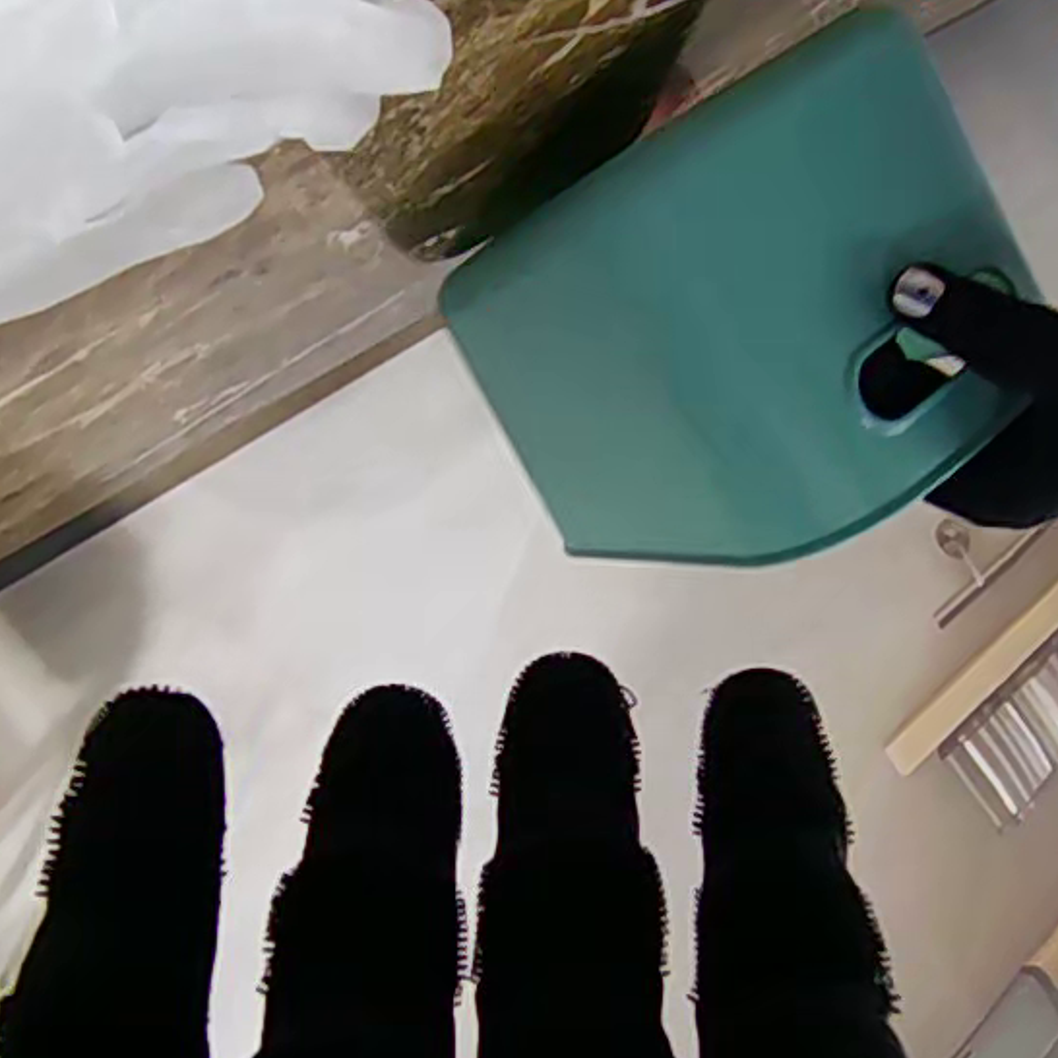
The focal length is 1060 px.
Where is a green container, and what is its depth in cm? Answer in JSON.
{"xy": [665, 316], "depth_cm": 35.1}
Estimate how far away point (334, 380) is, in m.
0.61
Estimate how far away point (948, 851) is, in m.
0.78
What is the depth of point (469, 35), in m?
0.28
